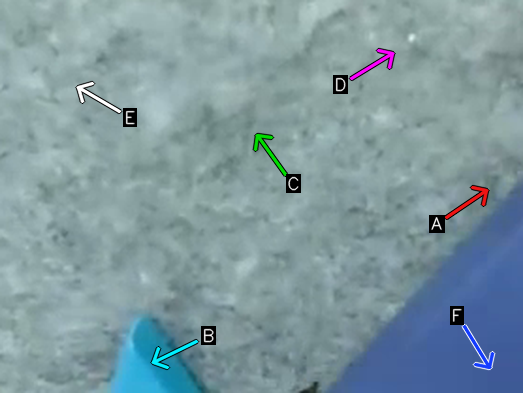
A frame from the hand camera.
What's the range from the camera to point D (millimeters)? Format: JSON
{"estimate_mm": 95}
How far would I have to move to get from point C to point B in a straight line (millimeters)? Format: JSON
{"estimate_mm": 32}
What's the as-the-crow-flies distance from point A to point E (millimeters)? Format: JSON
{"estimate_mm": 49}
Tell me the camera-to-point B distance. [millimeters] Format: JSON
{"estimate_mm": 109}
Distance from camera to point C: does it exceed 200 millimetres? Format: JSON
{"estimate": false}
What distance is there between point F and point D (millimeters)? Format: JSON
{"estimate_mm": 42}
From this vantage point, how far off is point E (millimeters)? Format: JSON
{"estimate_mm": 101}
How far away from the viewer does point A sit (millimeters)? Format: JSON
{"estimate_mm": 101}
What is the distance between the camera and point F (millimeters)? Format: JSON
{"estimate_mm": 105}
